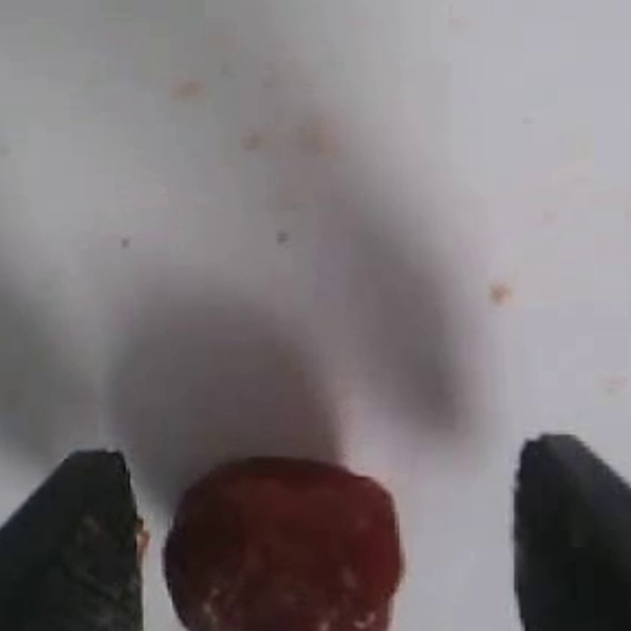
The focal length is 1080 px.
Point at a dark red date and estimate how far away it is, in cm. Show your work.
Pixel: (283, 557)
Edges: (170, 533), (395, 590)
Size in pixels = √((395 - 170)² + (590 - 533)²) = 232 px
Actual size ≈ 2.6 cm
Depth = focal length · actual size / size in pixels = 1080 · 2.6 / 232 = 12.1 cm
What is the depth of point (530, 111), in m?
0.124
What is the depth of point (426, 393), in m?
0.131
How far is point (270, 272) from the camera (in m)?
0.127
